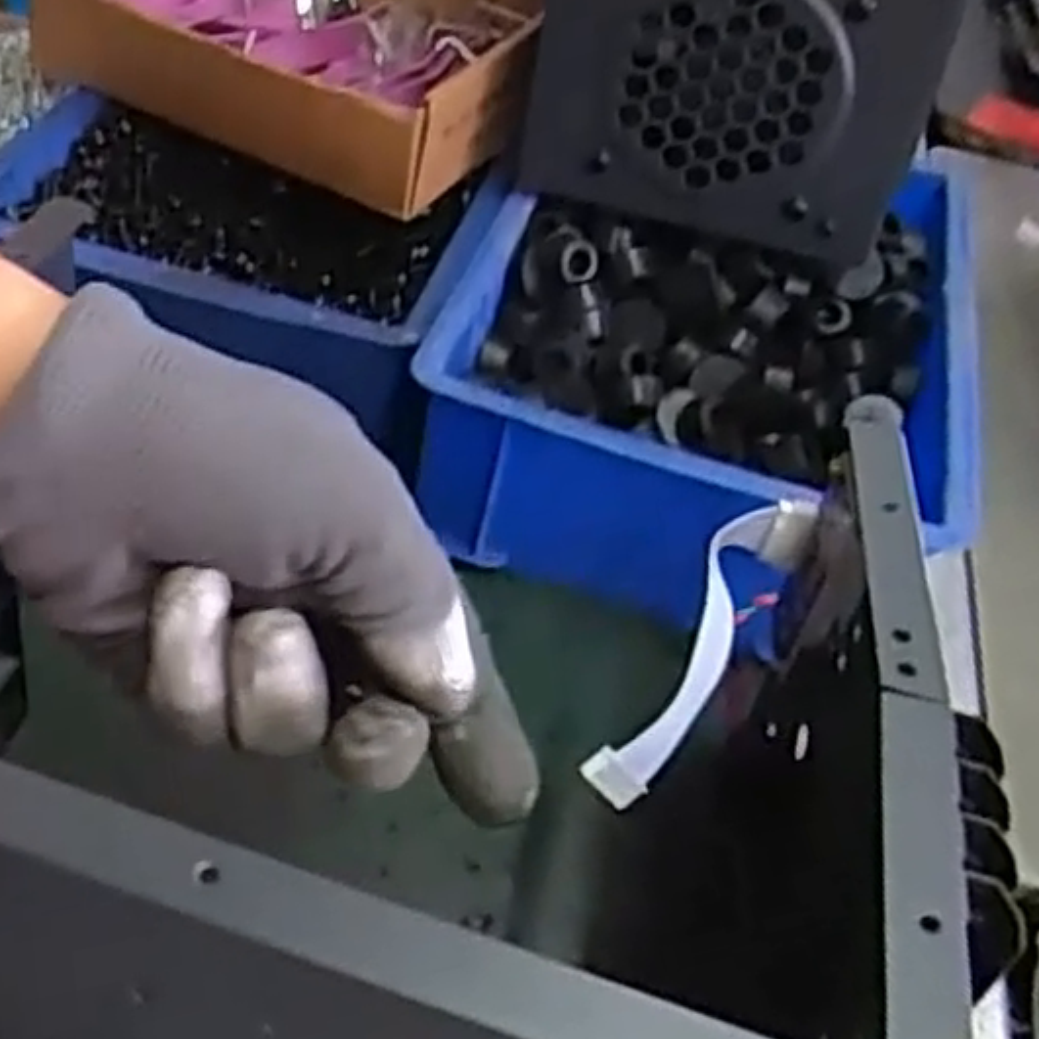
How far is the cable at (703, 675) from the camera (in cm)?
35.9
